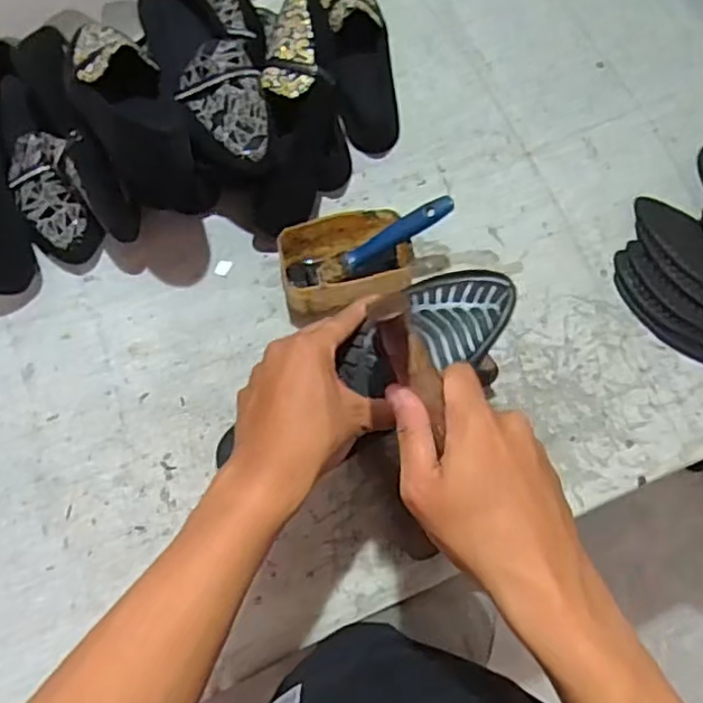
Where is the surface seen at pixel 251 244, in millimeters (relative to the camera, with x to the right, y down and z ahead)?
(-104, -111, 712)

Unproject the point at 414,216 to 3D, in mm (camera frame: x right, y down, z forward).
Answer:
(59, -126, 639)

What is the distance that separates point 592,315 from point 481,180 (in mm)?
186

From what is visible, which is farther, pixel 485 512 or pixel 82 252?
pixel 82 252

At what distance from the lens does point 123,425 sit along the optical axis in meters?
0.65

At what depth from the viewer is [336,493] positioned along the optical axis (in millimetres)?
634

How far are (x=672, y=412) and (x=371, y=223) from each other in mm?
345

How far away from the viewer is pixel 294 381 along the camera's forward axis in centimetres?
43.8

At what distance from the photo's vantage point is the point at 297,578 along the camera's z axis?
0.61 meters

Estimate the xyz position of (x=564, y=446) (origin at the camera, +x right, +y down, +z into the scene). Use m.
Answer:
(0.203, 0.090, 0.654)

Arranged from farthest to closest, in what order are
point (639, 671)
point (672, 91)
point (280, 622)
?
1. point (672, 91)
2. point (280, 622)
3. point (639, 671)

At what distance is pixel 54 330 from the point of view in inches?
26.50

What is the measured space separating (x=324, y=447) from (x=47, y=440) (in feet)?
1.11

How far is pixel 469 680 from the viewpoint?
1.661ft

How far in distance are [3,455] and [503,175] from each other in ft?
1.88

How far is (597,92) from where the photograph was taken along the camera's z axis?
0.78 m

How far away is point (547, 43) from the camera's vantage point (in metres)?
0.80

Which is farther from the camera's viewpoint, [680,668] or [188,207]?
[680,668]

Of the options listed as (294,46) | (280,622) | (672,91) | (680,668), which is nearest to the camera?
(280,622)

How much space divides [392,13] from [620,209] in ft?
1.16

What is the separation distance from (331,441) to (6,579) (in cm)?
36.3

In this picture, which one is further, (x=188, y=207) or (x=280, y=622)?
(x=188, y=207)

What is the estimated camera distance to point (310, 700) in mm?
491
